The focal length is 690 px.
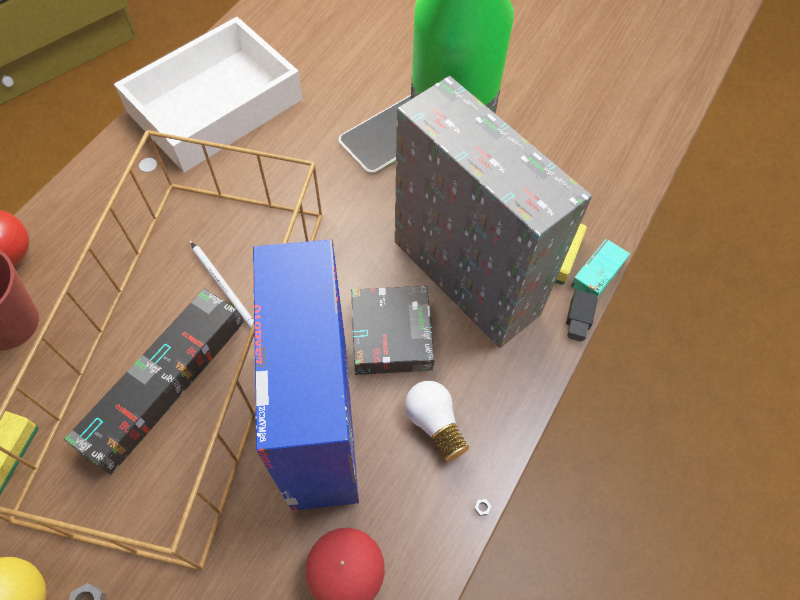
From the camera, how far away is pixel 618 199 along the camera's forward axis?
0.803 m

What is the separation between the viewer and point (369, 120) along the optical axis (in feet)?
2.766

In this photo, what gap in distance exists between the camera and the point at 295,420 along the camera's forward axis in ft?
1.535

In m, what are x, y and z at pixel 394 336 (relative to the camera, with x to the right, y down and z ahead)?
(-0.005, 0.036, 0.684)

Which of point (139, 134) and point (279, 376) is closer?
point (279, 376)

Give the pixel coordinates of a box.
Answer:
[155,382]

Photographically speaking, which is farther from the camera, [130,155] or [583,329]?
[130,155]

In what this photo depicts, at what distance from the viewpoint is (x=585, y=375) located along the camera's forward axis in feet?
5.400

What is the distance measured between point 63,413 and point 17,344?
0.096 metres

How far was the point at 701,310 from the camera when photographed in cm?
173.5

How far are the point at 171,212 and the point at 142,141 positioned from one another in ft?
0.320

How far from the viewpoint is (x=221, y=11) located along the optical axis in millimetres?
2221

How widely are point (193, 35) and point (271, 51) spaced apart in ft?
4.950

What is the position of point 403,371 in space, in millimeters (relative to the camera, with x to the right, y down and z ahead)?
(4, 72, 694)

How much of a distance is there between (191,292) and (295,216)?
6.12 inches

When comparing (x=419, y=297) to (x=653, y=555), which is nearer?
(x=419, y=297)

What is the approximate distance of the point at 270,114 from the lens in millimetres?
846

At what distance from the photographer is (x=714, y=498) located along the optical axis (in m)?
1.514
